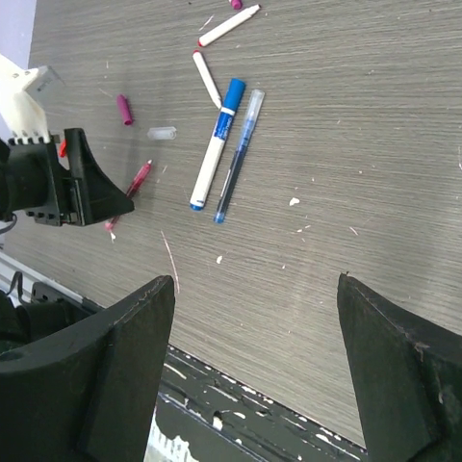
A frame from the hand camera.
How far does the red translucent pen @ (145, 168) sit from the gripper fingertips? Round it.
About 37 cm straight-line.

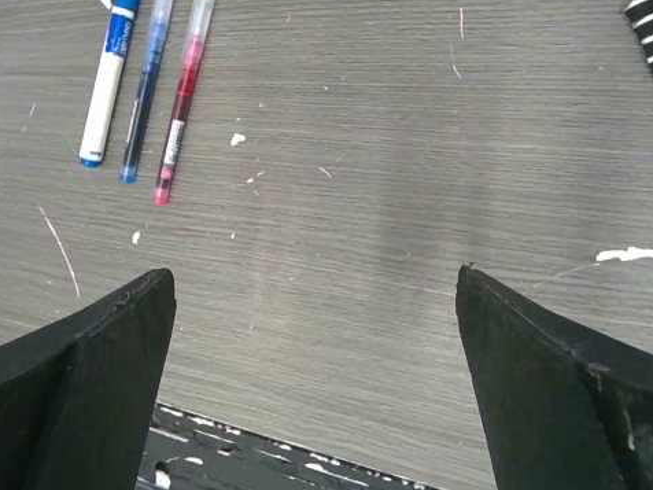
How far does the blue-capped pen @ (162, 7) sit from the gripper fingertips? Round it.
About 28 cm straight-line.

